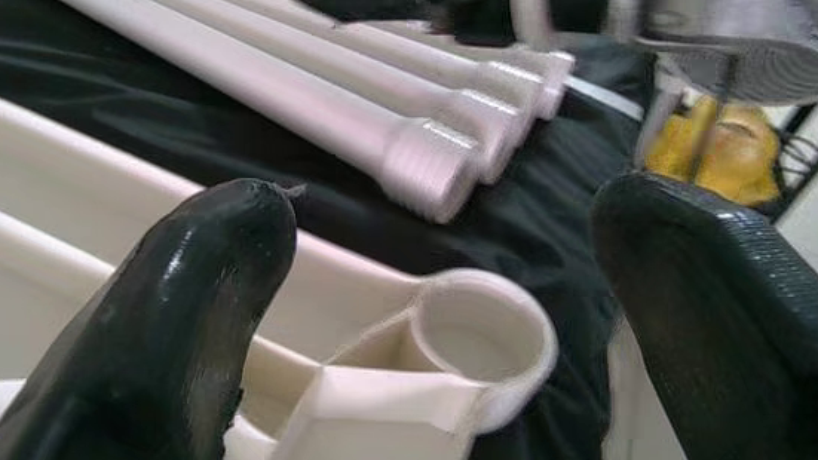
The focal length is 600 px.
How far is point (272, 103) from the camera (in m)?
0.345
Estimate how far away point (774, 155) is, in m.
0.930
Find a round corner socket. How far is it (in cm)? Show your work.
Position in the image: (431, 162)
Opposite edges: (388, 147), (473, 190)
Size in the image = sqrt((473 - 388)^2 + (190 - 147)^2) = 95 px
True size: about 5.3 cm
Depth = focal length * true size / size in the image = 600 * 5.3 / 95 = 33.5 cm
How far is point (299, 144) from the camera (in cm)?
34.3
